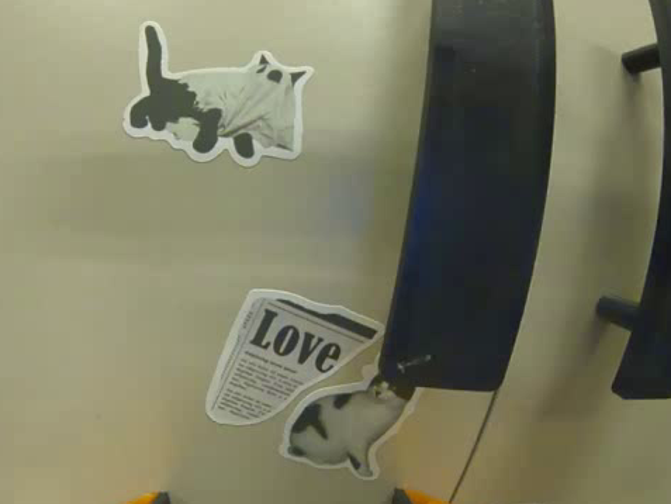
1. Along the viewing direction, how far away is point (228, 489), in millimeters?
~131 mm.
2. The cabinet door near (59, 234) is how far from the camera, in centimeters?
~11.3 cm.
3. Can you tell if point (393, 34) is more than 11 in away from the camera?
No.
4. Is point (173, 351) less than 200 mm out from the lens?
Yes.
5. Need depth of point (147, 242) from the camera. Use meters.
~0.118 m.
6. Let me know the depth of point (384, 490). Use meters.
~0.139 m.
